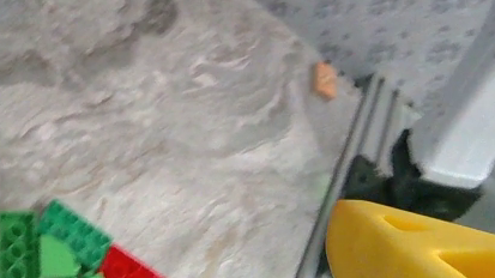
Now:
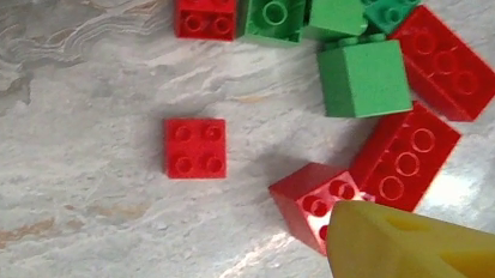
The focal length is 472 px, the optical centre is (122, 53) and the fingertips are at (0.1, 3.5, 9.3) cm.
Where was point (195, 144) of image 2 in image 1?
out of view
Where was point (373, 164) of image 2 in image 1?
out of view
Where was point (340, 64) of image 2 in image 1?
out of view
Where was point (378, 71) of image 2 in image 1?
out of view
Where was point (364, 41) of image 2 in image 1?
out of view
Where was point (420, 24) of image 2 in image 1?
[114, 257]
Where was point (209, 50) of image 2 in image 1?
out of view
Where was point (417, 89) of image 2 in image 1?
out of view
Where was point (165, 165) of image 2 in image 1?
out of view
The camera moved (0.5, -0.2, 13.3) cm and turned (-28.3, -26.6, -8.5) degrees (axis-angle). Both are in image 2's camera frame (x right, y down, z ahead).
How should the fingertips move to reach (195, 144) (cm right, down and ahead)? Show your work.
Match in image 1: out of view, so can't triangulate
Depth ≈ 25.1 cm
Right of the camera = (x - centre x) · depth / focal length = (195 - 122) · 25.1 / 472 = 3.9 cm
Down from the camera = (y - centre y) · depth / focal length = (144 - 53) · 25.1 / 472 = 4.8 cm
Offset = (right, down, depth) - fingertips = (3.9, 4.8, 25.1) - (0.1, 3.5, 9.3) = (3.8, 1.3, 15.8) cm
If I closed now, would that point be between the fingertips? no
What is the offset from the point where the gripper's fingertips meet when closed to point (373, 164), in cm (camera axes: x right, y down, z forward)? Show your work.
Match in image 1: out of view, so can't triangulate
Depth ≈ 25.2 cm
Right of the camera ≈ 13.6 cm
Down from the camera ≈ 6.0 cm
Offset = (right, down, depth) - fingertips = (13.6, 6.0, 25.2) - (0.1, 3.5, 9.3) = (13.5, 2.5, 15.9) cm
If I closed now, would that point be between the fingertips? no
